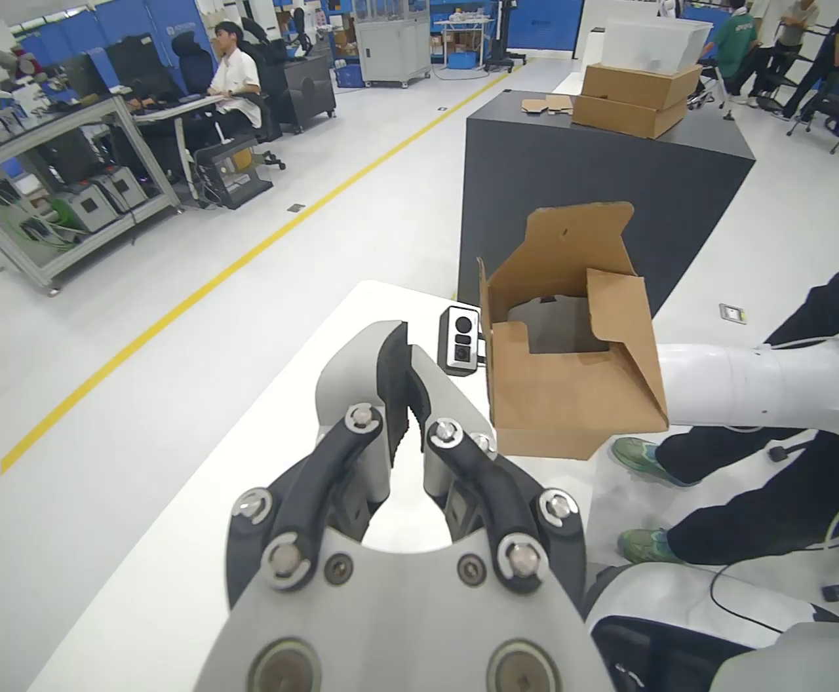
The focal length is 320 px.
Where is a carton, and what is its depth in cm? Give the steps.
Position in the image: (575, 375)
Edges: (486, 345), (650, 321)
Apparent size = √((650 - 486)² + (345 - 321)²) = 166 px
True size ≈ 8.1 cm
Depth = focal length · true size / apparent size = 320 · 8.1 / 166 = 15.6 cm
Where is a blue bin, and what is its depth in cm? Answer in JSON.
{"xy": [459, 61], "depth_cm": 520.7}
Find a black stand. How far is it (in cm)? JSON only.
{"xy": [499, 58], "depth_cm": 513.5}
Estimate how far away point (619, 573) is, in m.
0.72
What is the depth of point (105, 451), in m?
1.28
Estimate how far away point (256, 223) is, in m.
2.43
